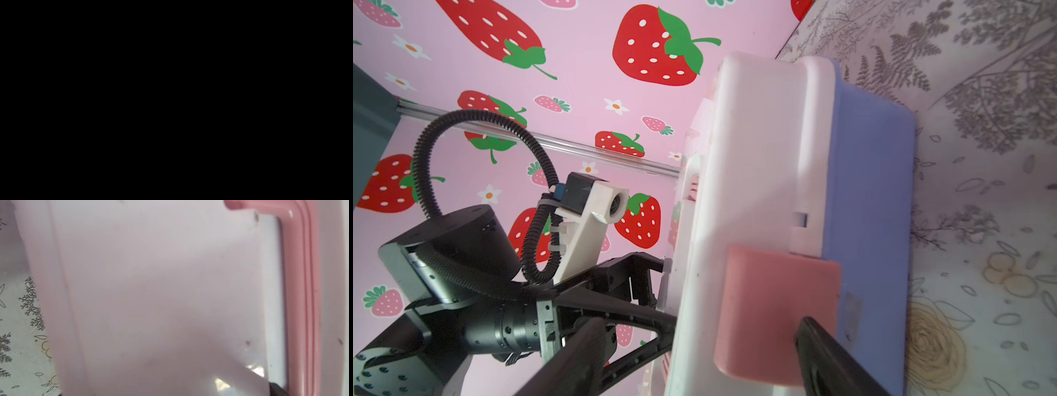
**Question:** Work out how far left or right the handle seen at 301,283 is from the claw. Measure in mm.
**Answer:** 62 mm to the right

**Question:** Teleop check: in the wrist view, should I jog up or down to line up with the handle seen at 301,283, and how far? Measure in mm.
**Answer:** 47 mm up

